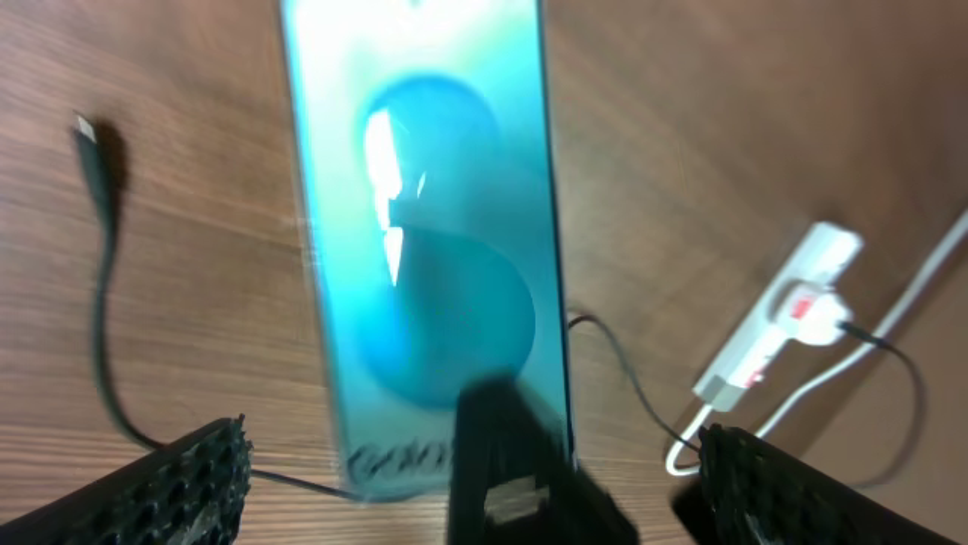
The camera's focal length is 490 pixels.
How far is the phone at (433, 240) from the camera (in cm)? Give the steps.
Real size ≈ 6.9 cm
Endpoints: (311, 250), (557, 230)
Size in the image = √((557 - 311)² + (250 - 230)²) = 247 px
Distance = focal length × real size / size in the image = 490 × 6.9 / 247 = 13.7 cm
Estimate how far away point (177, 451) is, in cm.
7.5
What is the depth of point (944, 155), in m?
0.499
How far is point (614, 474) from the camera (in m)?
0.503
